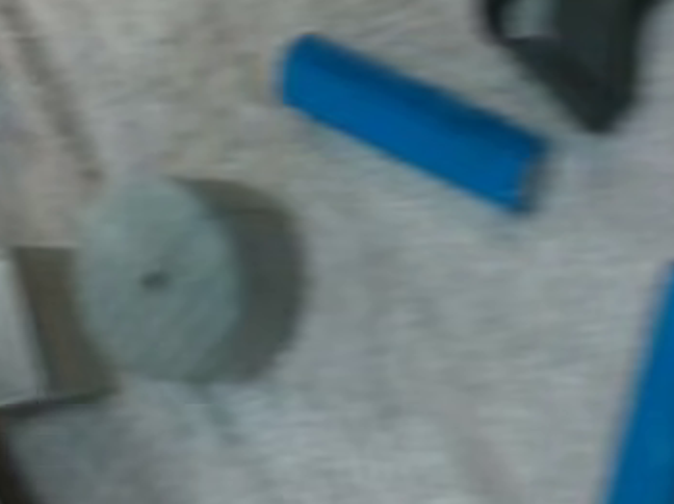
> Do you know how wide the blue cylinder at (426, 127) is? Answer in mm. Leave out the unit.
17
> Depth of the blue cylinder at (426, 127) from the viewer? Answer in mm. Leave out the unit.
255
